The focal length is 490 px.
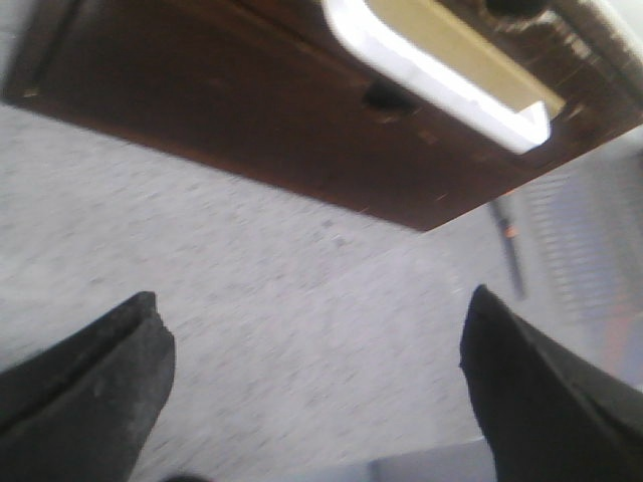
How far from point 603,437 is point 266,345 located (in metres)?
0.246

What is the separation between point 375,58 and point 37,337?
0.651 feet

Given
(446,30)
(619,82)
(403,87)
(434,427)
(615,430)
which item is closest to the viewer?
(615,430)

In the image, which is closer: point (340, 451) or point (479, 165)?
point (340, 451)

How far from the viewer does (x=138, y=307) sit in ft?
0.310

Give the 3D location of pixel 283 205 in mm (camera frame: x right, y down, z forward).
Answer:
(-28, -10, 356)

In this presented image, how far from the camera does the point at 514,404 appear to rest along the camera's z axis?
8.9 centimetres

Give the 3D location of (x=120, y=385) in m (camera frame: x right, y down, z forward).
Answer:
(-0.035, 0.029, 0.086)

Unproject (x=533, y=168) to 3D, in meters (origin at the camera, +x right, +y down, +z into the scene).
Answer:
(0.152, -0.036, 0.356)

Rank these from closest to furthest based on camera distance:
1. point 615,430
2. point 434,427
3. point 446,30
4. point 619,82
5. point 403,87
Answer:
point 615,430 < point 446,30 < point 403,87 < point 619,82 < point 434,427

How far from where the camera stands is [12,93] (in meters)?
0.238

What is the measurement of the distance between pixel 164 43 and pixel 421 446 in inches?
12.12

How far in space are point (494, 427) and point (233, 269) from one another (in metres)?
0.226

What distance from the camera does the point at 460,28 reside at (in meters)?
0.231

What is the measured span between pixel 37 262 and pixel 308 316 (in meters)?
0.164

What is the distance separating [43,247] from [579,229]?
759 millimetres

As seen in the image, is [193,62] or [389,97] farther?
[389,97]

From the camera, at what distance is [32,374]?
0.073m

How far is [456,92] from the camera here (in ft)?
0.865

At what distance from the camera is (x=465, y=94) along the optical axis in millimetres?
267

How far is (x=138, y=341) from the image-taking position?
9.1 cm

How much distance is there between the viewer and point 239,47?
0.743ft

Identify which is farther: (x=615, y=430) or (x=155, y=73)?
(x=155, y=73)
